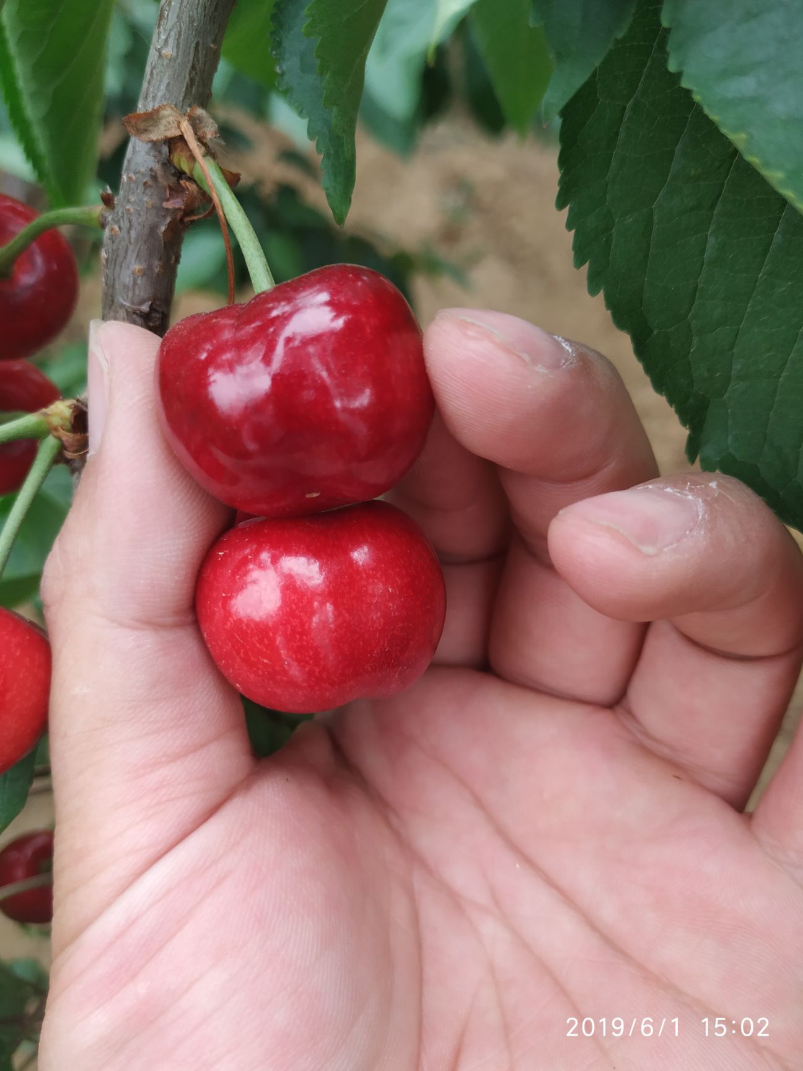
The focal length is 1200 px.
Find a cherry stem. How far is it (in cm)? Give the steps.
Position in the image: (215, 201)
Endpoints: (185, 119), (232, 303)
Apparent size = √((232 − 185)² + (303 − 119)²) = 190 px
Physical size ≈ 2.1 cm
Depth = focal length × physical size / apparent size = 1200 × 2.1 / 190 = 13.3 cm
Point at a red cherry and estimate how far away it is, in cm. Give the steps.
Position in the image: (298, 393)
Endpoints: (166, 432), (423, 357)
Apparent size = √((423 − 166)² + (432 − 357)²) = 268 px
Physical size ≈ 2.9 cm
Depth = focal length × physical size / apparent size = 1200 × 2.9 / 268 = 13.0 cm
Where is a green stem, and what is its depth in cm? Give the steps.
Position in the image: (238, 225)
Endpoints: (204, 157), (270, 289)
Apparent size = √((270 − 204)² + (289 − 157)²) = 148 px
Physical size ≈ 1.7 cm
Depth = focal length × physical size / apparent size = 1200 × 1.7 / 148 = 13.8 cm
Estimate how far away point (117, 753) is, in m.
0.147
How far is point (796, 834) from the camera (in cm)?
15.8
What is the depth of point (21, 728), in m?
0.148
